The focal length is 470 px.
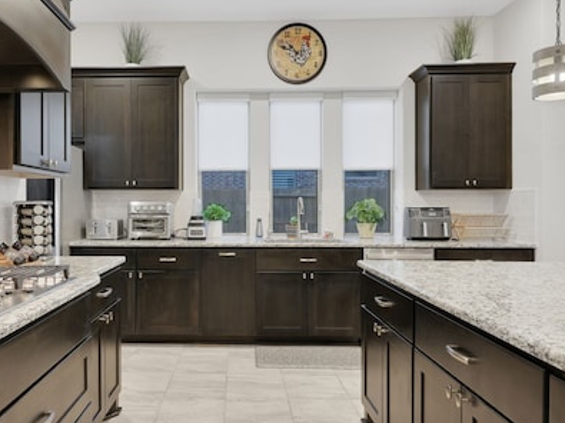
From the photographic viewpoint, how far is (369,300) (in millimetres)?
2607

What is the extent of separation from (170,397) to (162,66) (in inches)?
123

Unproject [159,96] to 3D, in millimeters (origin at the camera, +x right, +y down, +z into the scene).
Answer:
(-1195, -1116, 4410)

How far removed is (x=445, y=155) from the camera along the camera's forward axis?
471cm

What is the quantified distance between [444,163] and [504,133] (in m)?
0.60

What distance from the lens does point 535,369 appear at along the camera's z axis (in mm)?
1159

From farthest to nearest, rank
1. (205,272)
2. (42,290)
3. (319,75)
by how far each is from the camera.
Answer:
(319,75)
(205,272)
(42,290)

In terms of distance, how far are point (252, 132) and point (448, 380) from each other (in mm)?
3780

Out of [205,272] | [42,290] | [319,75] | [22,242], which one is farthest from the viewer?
[319,75]

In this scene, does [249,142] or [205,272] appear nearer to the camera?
[205,272]

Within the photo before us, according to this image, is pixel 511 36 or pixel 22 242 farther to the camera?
pixel 511 36

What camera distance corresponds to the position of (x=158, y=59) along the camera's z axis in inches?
188

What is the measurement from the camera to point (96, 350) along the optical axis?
2153 millimetres

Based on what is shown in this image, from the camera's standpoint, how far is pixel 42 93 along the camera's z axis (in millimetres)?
2326

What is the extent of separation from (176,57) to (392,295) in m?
3.65

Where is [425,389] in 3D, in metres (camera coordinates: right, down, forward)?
(0.52, 0.67, 1.82)

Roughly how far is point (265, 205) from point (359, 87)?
61.9 inches

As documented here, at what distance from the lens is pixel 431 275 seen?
2199mm

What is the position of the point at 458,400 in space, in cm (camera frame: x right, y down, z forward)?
(54, 59, 153)

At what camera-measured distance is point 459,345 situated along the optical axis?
1.54 m

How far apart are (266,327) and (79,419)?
99.9 inches

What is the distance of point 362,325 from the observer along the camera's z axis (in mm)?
2767
